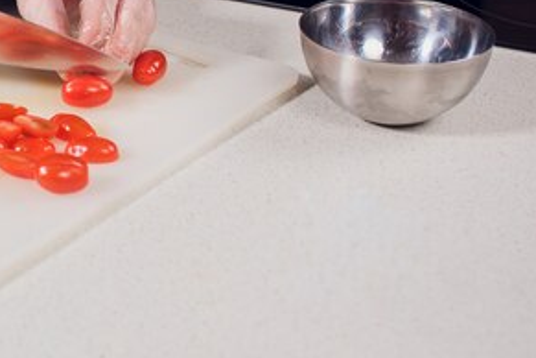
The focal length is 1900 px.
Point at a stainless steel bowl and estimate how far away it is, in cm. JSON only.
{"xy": [395, 56], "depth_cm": 136.5}
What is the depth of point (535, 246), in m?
1.162
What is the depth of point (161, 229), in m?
1.183
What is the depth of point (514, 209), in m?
1.199
